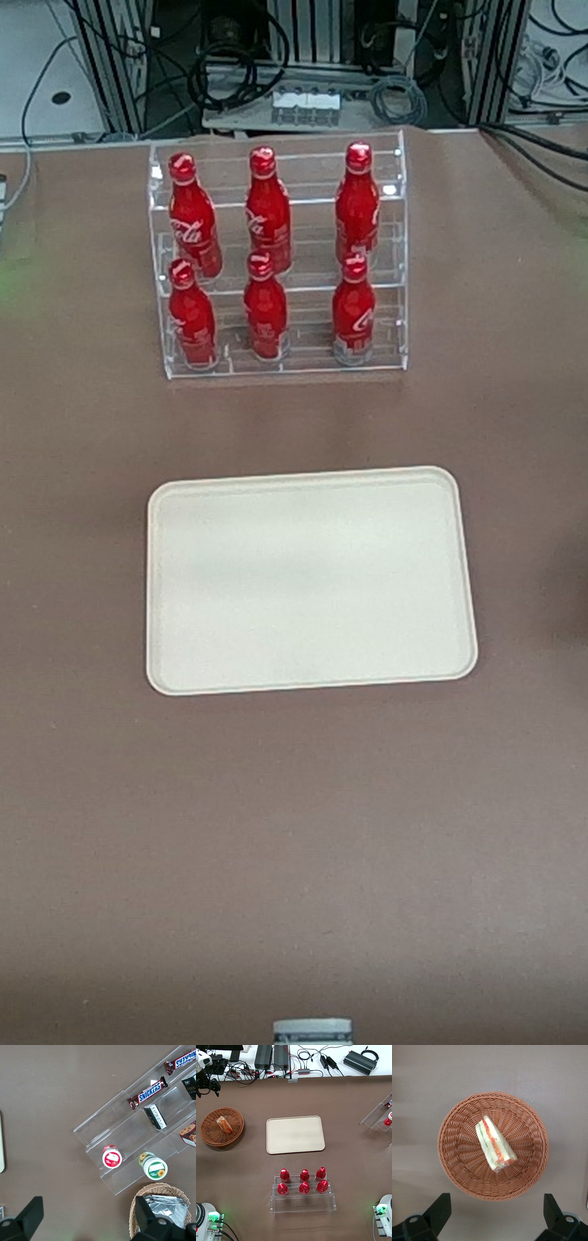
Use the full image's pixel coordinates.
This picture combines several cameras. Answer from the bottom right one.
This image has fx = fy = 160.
What's the gripper-frame vertical offset between the gripper's line and the sandwich located at (495, 1149)?
=> up 0.010 m
How far does the hand have to reach forward to get level with the basket located at (456, 1163)?
Options: 0.075 m | 0.147 m | 0.290 m | 0.569 m
=> 0.290 m
Test item: indicate whether the sandwich located at (495, 1149) is located left or right of the gripper.
Options: left | right
=> left
